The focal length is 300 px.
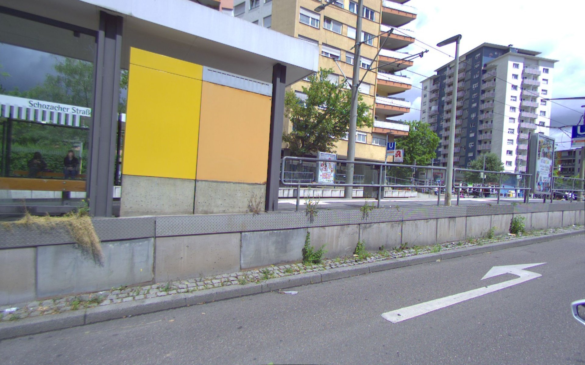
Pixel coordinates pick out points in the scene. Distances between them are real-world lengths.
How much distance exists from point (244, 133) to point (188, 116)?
84cm

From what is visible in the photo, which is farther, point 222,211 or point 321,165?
point 321,165

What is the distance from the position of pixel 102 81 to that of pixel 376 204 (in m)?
5.02

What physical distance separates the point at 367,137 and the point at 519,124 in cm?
6749

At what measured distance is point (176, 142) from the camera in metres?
4.09

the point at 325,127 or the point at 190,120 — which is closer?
the point at 190,120

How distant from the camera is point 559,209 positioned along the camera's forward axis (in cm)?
1079

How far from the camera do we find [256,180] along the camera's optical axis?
4704 millimetres

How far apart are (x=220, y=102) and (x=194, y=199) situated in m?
1.41

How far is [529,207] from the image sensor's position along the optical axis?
9442 millimetres

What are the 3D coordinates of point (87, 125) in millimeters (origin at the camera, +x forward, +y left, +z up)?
(3561, 2459, 677)

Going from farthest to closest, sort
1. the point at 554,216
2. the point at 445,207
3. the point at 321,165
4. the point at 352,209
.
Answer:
the point at 321,165 → the point at 554,216 → the point at 445,207 → the point at 352,209

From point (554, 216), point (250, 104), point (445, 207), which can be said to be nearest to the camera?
point (250, 104)

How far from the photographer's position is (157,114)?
3.94 m

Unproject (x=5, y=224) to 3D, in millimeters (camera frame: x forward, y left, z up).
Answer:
(3198, 3079, -406)

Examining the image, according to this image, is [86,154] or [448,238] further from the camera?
[448,238]

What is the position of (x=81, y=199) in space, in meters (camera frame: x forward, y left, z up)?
(3.57, 2.53, -0.17)

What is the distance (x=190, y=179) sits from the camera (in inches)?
166

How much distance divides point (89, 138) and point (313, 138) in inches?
949

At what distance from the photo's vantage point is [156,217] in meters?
3.95

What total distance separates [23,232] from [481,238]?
28.9 feet

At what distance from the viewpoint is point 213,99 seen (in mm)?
4311

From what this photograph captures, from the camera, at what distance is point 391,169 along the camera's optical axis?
48.5m
